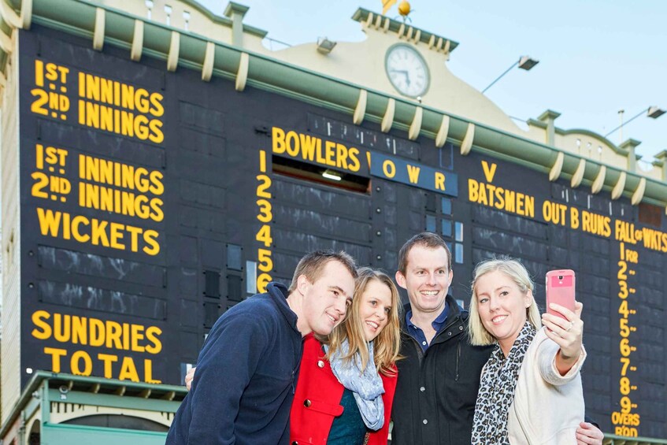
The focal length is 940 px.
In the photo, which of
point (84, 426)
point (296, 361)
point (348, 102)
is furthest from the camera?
point (348, 102)

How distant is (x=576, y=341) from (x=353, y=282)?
1.25 m

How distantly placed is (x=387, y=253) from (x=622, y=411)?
7608mm

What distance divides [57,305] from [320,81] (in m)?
7.33

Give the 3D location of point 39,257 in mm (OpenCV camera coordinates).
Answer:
(-4689, 566, 14961)

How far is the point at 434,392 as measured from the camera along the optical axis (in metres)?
5.11

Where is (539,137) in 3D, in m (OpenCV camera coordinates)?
(5.38, -2.22, 24.42)

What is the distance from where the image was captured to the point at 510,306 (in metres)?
4.60

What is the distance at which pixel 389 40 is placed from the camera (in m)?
21.7

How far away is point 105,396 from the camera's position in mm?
16078

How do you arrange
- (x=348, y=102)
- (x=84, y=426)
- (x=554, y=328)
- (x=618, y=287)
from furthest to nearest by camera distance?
(x=618, y=287) → (x=348, y=102) → (x=84, y=426) → (x=554, y=328)

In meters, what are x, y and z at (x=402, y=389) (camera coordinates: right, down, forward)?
(0.38, 0.93, 5.22)

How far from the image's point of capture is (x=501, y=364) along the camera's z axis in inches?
185

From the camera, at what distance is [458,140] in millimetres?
21672

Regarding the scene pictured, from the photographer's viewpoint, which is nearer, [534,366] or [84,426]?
[534,366]

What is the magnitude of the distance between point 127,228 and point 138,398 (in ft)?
9.80

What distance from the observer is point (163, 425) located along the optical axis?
17422 millimetres

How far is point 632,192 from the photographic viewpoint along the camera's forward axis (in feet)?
81.9

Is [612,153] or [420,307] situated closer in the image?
[420,307]

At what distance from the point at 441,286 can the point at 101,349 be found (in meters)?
11.1

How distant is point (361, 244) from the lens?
61.0 feet

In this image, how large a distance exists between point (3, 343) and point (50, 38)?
18.8 feet
